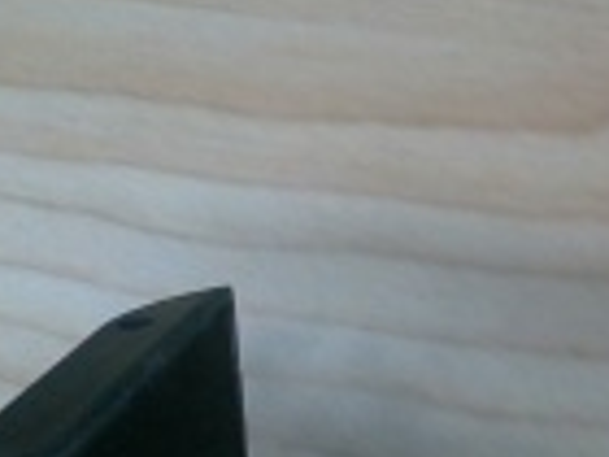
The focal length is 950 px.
Quick one: depth of the surface at (141,50)? 15cm
7cm — is the surface at (224,406) closer than that to the camera? Write 1 for yes and 0 for no. 0
What's the range from the camera to the surface at (485,167)? 13cm
is the surface at (567,211) more distant from the lens than the surface at (519,15)
Write 1 for yes and 0 for no. 0
Where along the depth axis is the surface at (602,71), counting from the camera? 14cm
